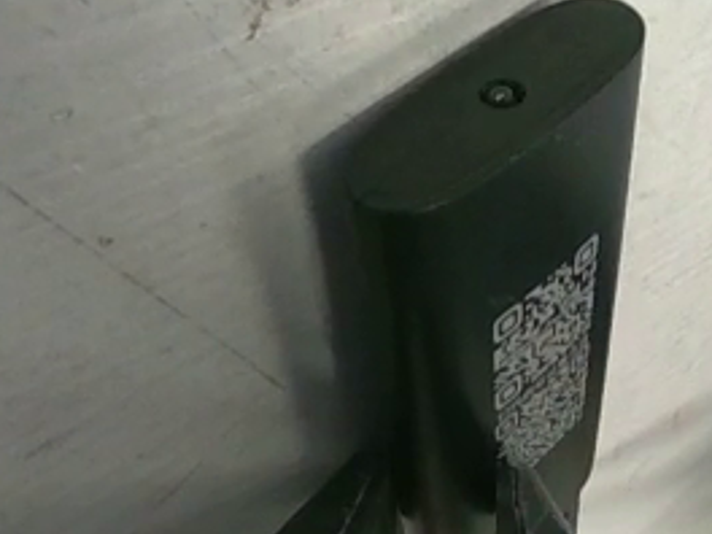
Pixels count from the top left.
Pixel (500,184) and pixel (413,438): which one is nearer to the camera?
1) pixel (413,438)
2) pixel (500,184)
=> 2) pixel (500,184)
What's the as-the-crow-flies distance from pixel (111,63) to pixel (529,227)?
1) 0.024 m
2) 0.099 m
3) 0.049 m
=> 3) 0.049 m
Need depth of pixel (543,98) from the camera.
1) 0.110 m
2) 0.051 m
=> 1) 0.110 m
distance from camera to pixel (111,63)?
1) 0.010 m
2) 0.020 m
3) 0.086 m
4) 0.041 m
=> 3) 0.086 m
